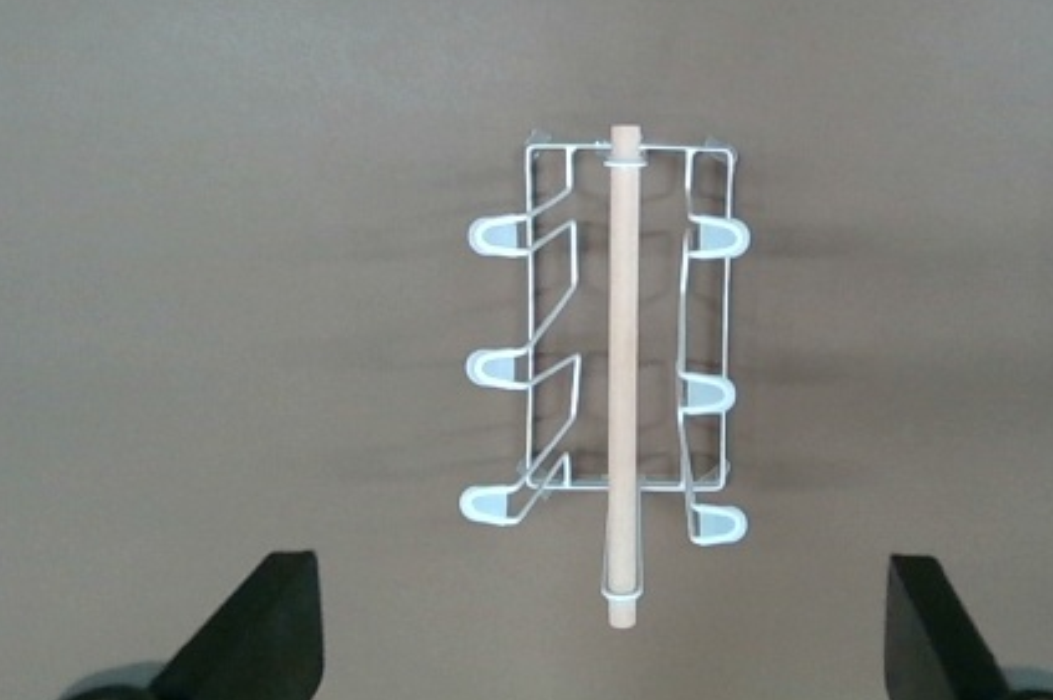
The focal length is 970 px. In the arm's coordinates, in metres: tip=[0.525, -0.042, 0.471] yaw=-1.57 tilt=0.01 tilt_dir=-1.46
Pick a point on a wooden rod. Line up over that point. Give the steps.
Wooden rod: at (624, 137)
Spot straight below the gripper: (635, 325)
Offset right in the image ≈ -0.004 m
Offset up in the image ≈ 0.089 m
Image right, in the arm's axes = (cos(yaw), sin(yaw)) = (cos(-1.57), sin(-1.57)) = (0.001, -1.000)
Image up, in the arm's axes = (-sin(yaw), cos(yaw)) = (1.000, 0.001)
Move = offset right × image right + offset up × image up = -0.004 × (0.001, -1.000) + 0.089 × (1.000, 0.001) = (0.089, 0.004) m
New position = tip + move = (0.525, -0.042) + (0.089, 0.004) = (0.614, -0.038) m
Length of the move = √(0.089² + 0.004²) = 0.089 m
Already lined up (within 0.02 m)? 0.089 ≥ 0.02, so no
